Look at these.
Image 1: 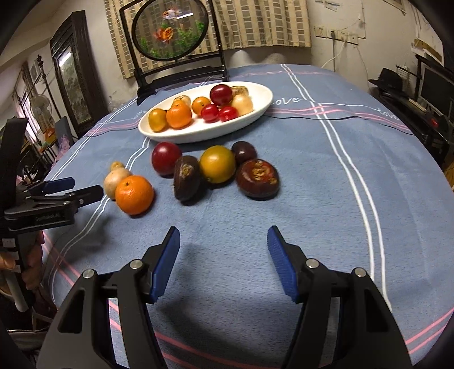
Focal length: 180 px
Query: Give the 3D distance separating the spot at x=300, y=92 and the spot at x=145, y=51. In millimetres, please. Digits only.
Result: 577
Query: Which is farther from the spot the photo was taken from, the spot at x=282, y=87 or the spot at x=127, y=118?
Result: spot at x=127, y=118
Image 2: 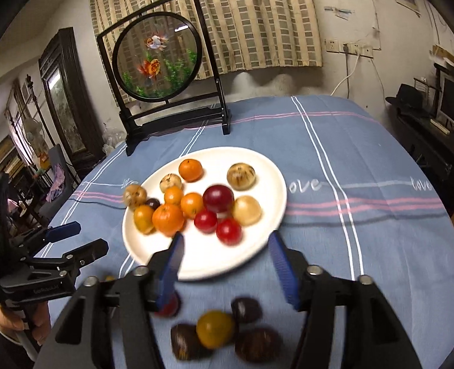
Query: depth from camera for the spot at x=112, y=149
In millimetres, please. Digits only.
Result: 1224
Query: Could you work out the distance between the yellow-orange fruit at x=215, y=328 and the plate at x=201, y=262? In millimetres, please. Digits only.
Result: 95
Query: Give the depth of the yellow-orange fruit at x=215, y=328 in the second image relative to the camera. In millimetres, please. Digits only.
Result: 123
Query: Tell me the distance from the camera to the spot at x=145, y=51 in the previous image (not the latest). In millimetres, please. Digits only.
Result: 468
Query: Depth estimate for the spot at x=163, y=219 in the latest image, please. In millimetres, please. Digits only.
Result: 233
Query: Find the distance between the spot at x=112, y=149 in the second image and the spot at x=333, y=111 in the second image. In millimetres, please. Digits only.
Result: 1437
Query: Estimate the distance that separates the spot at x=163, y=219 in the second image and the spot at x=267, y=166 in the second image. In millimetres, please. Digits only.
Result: 173
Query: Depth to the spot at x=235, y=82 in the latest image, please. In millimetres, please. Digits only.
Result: 1011
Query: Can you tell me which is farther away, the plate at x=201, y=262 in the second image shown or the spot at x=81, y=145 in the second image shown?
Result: spot at x=81, y=145 in the second image shown
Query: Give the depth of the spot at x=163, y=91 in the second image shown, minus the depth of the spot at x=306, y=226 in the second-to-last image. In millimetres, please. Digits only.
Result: 358
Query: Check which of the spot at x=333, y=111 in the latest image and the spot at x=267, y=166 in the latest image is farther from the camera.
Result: spot at x=333, y=111 in the latest image
